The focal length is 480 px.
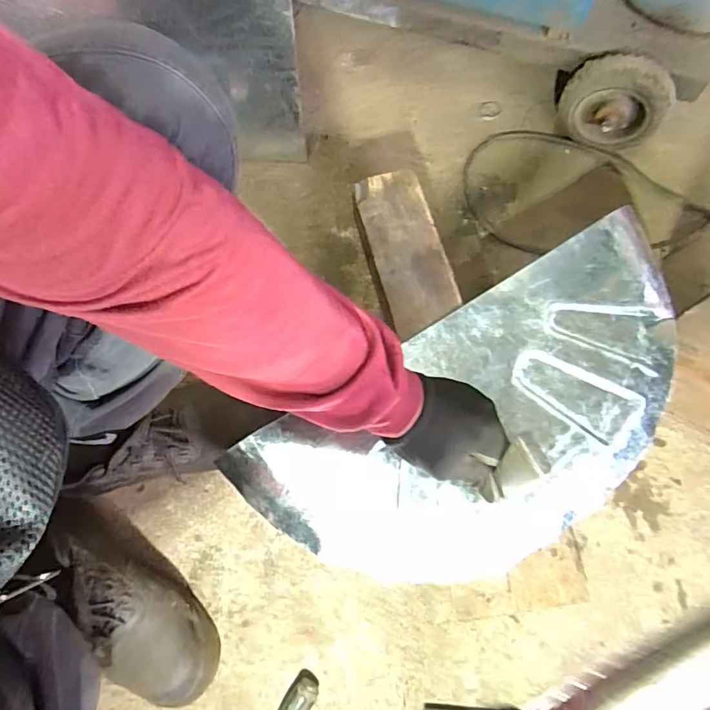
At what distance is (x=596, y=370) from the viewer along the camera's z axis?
53.6 cm

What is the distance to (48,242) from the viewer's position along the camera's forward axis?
0.684 feet

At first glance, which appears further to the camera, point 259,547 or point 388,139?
point 388,139

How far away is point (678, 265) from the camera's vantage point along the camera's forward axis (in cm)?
70.1

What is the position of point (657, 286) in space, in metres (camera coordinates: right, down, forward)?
(0.347, -0.079, 0.555)

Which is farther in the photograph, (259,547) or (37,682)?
(259,547)

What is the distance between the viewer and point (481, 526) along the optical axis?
495 millimetres

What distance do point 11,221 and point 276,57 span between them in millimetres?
606

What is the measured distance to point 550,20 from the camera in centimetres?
65.6

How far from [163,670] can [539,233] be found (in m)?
0.749

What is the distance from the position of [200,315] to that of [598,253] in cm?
48.2

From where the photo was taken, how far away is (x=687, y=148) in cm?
76.3

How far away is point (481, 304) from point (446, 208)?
25.6 centimetres

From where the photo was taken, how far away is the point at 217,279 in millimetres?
269

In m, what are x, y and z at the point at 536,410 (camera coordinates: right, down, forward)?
(0.199, 0.061, 0.531)

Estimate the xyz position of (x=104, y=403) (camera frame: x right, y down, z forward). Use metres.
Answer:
(-0.230, 0.045, 0.444)

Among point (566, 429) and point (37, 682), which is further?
point (566, 429)

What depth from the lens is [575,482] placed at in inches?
20.19

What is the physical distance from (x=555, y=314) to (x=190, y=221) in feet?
1.433

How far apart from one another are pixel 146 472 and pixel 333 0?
0.748 metres

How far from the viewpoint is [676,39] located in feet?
2.182

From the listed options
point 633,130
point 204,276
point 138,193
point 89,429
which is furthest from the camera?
point 633,130

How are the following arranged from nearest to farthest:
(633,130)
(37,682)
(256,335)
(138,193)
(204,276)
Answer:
1. (138,193)
2. (204,276)
3. (256,335)
4. (37,682)
5. (633,130)
